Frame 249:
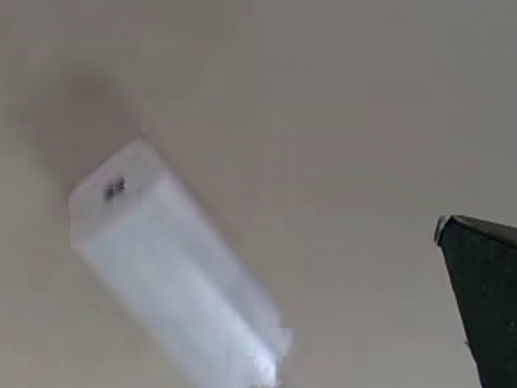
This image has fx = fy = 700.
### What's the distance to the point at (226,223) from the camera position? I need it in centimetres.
About 16.3 cm.

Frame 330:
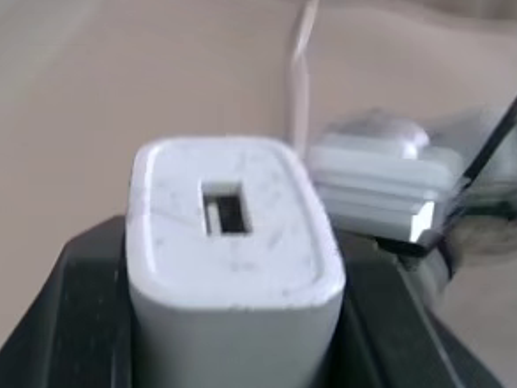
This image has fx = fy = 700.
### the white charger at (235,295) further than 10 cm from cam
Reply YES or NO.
NO.

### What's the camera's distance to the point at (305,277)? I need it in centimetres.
About 7.0 cm.

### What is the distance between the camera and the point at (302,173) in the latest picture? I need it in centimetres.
About 8.7 cm.

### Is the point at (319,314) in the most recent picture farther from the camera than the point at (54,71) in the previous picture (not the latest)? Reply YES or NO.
NO.

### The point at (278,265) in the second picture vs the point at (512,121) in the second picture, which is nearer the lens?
The point at (278,265) in the second picture.

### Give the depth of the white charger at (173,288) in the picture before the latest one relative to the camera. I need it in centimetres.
About 15.0 cm.

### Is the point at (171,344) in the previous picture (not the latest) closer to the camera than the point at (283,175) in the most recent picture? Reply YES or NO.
NO.

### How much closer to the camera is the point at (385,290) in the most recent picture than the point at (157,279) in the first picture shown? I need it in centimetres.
7.2 cm.

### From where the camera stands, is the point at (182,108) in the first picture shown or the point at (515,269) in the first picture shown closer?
The point at (515,269) in the first picture shown.

